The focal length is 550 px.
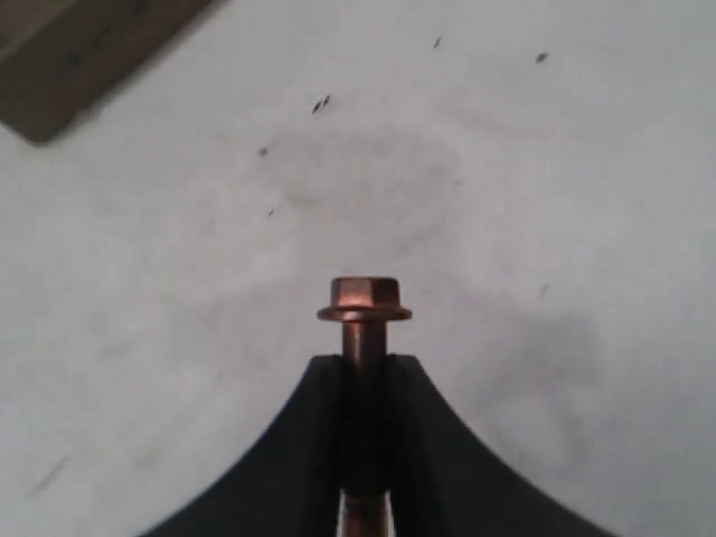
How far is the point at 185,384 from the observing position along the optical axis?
0.24 meters

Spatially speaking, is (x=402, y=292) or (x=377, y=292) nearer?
(x=377, y=292)

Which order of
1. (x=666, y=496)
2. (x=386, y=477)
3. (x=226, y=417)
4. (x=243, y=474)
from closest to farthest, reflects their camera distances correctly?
(x=243, y=474), (x=386, y=477), (x=666, y=496), (x=226, y=417)

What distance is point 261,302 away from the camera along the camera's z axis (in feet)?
0.82

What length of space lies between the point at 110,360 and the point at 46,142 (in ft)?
0.41

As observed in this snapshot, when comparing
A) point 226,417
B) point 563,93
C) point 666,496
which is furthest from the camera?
point 563,93

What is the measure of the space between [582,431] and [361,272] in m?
0.11

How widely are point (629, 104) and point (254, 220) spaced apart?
0.18 metres

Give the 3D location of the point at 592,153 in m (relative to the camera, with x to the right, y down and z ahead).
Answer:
(0.107, -0.042, 0.255)

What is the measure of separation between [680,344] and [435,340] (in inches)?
3.78

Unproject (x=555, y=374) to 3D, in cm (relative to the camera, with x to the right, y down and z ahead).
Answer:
(7.9, 5.2, 22.4)

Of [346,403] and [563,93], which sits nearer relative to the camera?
[346,403]

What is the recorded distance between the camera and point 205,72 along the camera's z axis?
0.30 meters

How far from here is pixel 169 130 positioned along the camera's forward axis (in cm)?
29.1

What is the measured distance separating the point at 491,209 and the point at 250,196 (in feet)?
0.38

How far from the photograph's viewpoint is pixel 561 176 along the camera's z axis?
0.832 feet

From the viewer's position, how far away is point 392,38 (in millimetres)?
293

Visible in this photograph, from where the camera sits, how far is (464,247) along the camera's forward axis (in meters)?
0.25

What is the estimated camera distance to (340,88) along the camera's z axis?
11.27 inches

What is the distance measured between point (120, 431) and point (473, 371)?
0.15 m

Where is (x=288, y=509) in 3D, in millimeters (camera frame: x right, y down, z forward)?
(-8, 31, 64)

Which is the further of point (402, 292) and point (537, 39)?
point (537, 39)

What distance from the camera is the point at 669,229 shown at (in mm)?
238
